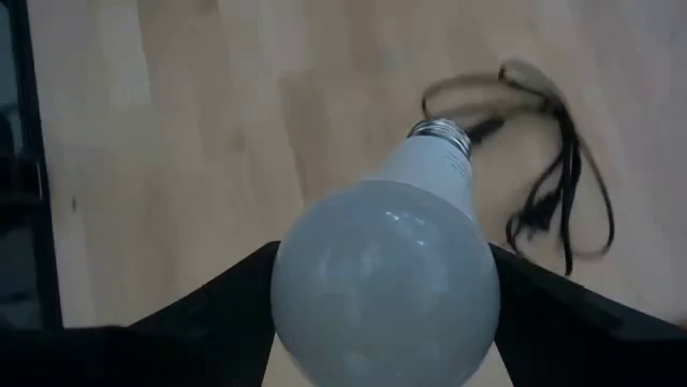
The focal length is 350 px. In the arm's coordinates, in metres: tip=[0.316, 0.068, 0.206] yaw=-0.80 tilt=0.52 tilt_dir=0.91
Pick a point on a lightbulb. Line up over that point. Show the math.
Lightbulb: at (383, 285)
Going straight down, the gripper lands at: (379, 254)
Offset right in the image ≈ 0.001 m
Offset up in the image ≈ -0.006 m
Image right, in the arm's axes = (cos(yaw), sin(yaw)) = (cos(-0.80), sin(-0.80)) = (0.697, -0.717)
Image up, in the arm's axes = (-sin(yaw), cos(yaw)) = (0.717, 0.697)
Move = offset right * image right + offset up * image up = 0.001 * (0.697, -0.717) + (-0.006) * (0.717, 0.697) = (-0.004, -0.005) m
Target = tip + move = (0.316, 0.068) + (-0.004, -0.005) = (0.312, 0.063) m
Length of the move = sqrt((-0.004)^2 + (-0.005)^2) = 0.006 m
Lined up before moving (within 0.02 m)? 0.006 < 0.02, so yes
